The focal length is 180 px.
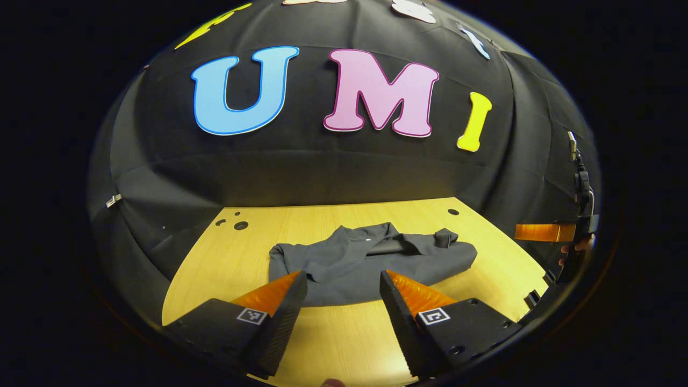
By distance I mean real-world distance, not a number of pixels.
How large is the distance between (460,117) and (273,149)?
64.6 cm

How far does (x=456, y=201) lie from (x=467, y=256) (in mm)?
460

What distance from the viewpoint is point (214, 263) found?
333 millimetres

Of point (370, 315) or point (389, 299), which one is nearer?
point (389, 299)

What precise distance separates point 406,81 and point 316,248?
0.594m

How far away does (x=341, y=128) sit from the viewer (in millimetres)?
446

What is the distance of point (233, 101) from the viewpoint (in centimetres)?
32.4

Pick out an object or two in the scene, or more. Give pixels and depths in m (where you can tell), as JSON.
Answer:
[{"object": "dark grey garment", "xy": [371, 258], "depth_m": 0.395}, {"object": "wooden table", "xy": [344, 344]}]

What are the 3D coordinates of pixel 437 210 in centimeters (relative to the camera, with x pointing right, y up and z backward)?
(38.4, -5.8, -62.4)

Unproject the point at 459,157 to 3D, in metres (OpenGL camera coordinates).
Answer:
(0.457, 0.181, -0.547)

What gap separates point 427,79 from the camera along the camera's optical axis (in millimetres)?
363

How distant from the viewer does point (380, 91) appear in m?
0.384

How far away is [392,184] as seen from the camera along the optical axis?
609 mm

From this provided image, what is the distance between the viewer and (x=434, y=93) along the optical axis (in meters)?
0.394

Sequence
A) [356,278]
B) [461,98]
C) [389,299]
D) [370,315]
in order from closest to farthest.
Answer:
1. [389,299]
2. [370,315]
3. [356,278]
4. [461,98]

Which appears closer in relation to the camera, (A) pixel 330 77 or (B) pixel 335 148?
(A) pixel 330 77

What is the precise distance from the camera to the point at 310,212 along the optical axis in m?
0.600

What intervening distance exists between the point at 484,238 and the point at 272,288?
2.171 feet
